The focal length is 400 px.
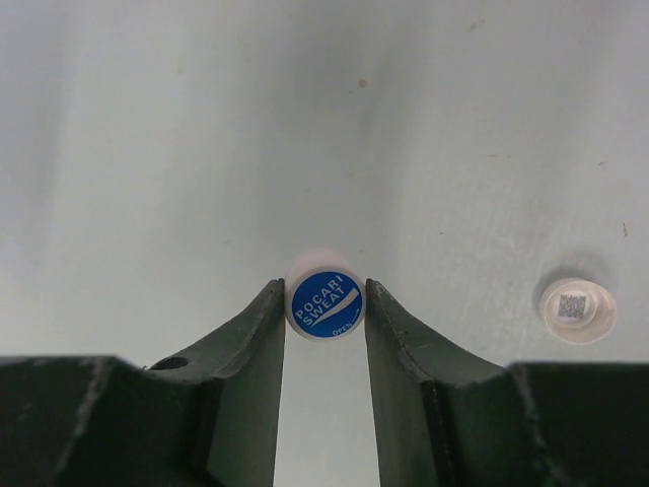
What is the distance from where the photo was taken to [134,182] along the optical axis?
0.788ft

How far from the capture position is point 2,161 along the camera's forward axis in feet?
0.856

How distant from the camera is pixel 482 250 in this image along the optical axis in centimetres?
19.9

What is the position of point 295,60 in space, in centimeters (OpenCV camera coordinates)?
(-1.8, -9.8, 20.8)

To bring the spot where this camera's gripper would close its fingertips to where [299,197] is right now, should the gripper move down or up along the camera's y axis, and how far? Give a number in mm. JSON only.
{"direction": "up", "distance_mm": 43}

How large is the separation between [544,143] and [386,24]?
0.096 metres

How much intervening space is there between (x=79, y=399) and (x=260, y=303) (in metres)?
0.085

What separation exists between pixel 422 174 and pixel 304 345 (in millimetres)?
116

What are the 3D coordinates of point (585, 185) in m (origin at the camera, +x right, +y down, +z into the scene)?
(0.121, -0.029, 0.185)

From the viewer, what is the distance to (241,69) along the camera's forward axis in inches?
8.46

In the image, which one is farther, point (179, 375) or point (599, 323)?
point (599, 323)

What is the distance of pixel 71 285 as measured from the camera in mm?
262

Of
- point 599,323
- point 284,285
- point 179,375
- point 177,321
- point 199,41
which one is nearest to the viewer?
point 179,375

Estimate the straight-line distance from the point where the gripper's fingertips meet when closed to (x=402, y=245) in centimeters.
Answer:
7.3

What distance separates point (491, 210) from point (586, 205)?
1.68 inches

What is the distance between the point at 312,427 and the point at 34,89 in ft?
0.892

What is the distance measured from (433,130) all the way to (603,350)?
0.137 metres

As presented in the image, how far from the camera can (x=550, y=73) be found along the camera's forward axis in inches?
7.17

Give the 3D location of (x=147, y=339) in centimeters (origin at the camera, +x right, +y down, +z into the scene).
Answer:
(-11.7, 6.0, 25.4)

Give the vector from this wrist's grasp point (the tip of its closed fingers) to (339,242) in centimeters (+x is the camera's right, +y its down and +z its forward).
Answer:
(0.7, -1.8, 6.6)

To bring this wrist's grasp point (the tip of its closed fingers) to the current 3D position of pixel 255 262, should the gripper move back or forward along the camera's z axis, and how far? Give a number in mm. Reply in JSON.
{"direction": "forward", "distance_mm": 79}

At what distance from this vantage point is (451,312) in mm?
207

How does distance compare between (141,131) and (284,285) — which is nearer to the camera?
(284,285)

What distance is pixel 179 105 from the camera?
8.90 inches

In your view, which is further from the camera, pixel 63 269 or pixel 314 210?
pixel 63 269

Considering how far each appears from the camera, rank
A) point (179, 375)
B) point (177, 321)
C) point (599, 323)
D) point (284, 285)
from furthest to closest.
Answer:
point (177, 321) > point (599, 323) > point (284, 285) > point (179, 375)

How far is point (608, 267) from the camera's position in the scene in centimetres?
18.7
